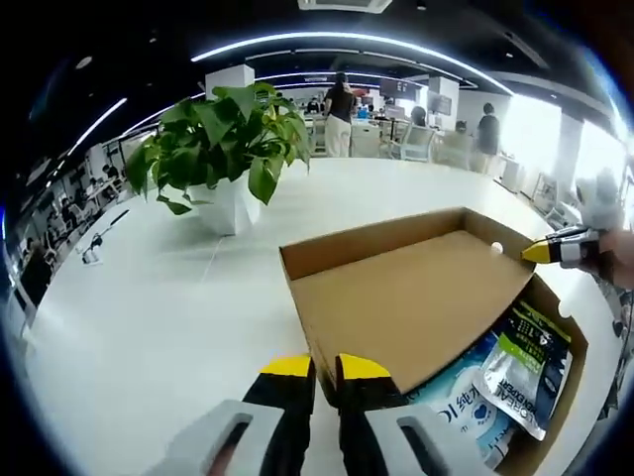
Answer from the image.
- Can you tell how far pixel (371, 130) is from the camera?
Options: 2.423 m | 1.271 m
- 2.423 m
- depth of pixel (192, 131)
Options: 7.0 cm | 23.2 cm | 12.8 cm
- 23.2 cm
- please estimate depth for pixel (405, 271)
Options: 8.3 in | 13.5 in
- 8.3 in
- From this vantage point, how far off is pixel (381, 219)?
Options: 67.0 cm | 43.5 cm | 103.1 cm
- 43.5 cm
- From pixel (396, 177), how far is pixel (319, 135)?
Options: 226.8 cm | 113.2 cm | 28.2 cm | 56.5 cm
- 226.8 cm
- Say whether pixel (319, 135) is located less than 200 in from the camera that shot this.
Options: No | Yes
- Yes
